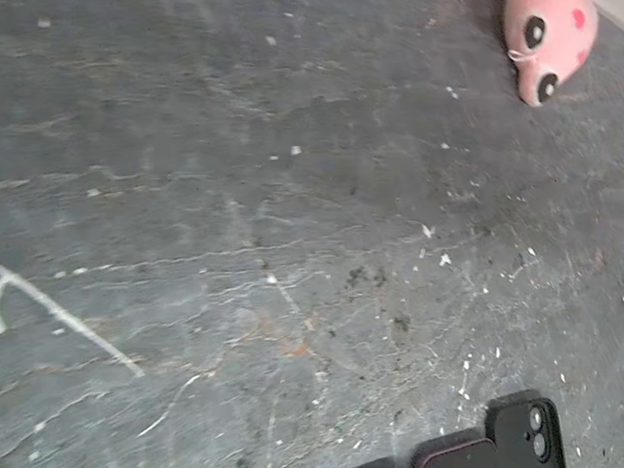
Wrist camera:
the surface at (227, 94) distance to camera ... 33.9cm
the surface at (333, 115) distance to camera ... 37.6cm
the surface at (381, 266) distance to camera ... 36.5cm
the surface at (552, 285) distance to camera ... 46.0cm
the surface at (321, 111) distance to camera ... 37.2cm
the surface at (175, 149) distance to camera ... 31.6cm
